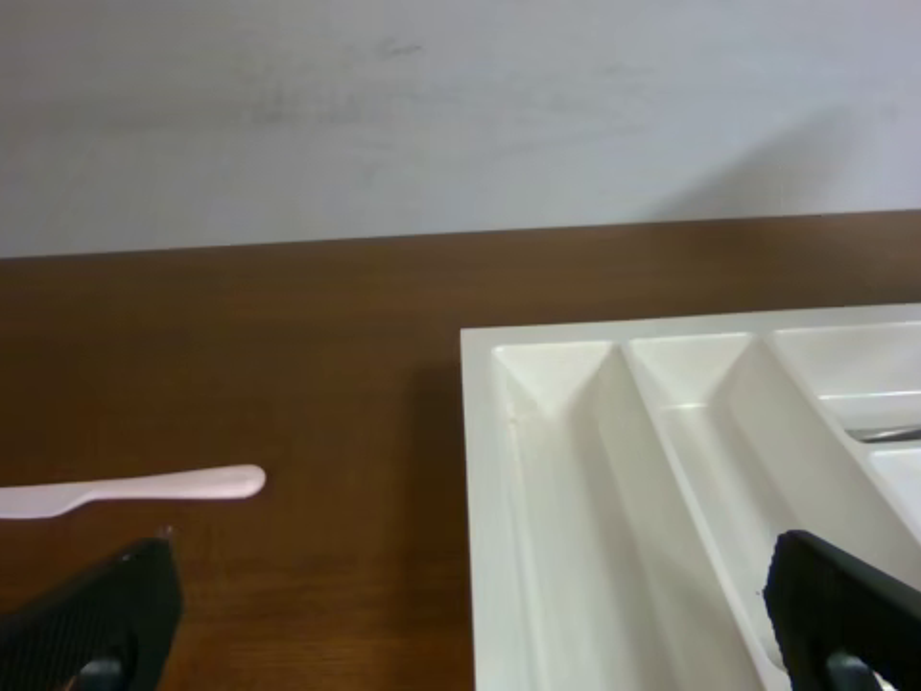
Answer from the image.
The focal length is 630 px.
How far is the white utensil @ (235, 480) from where the picture was taken in centimeters? Leave out the unit. Answer: 34.1
Which way is the white utensil, left or right of the gripper jaws? Answer: left
